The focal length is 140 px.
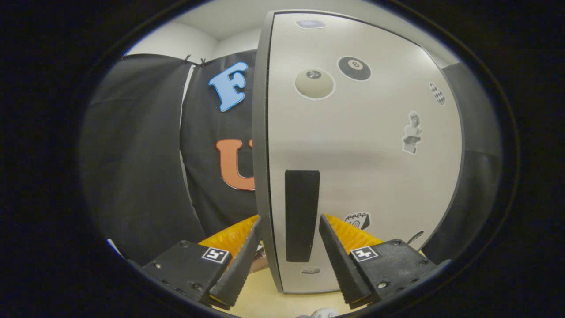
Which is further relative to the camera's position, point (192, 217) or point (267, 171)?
point (192, 217)

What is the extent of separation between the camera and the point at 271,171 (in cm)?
15.2

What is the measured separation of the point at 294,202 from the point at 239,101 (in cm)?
74.3

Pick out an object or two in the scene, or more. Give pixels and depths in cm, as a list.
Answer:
- shoe cabinet door [362, 145]: 13.6 cm
- black vertical handle strip [301, 211]: 15.3 cm

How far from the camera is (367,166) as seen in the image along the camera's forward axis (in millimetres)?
140

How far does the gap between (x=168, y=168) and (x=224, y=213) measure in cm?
47.1

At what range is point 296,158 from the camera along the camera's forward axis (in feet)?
0.482

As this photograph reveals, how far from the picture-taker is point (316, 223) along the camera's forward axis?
6.08 inches

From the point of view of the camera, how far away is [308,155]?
0.145m

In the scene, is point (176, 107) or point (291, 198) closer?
point (291, 198)

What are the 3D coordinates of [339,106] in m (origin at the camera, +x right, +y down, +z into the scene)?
(0.055, -0.069, 0.132)

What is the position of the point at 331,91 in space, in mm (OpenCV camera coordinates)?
(47, -89, 130)

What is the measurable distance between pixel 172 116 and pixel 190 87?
0.294m

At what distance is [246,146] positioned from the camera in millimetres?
701

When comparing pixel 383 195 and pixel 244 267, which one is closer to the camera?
pixel 244 267

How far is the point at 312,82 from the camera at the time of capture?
130mm

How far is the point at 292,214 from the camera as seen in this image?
0.509 feet

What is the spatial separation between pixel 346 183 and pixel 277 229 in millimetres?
106
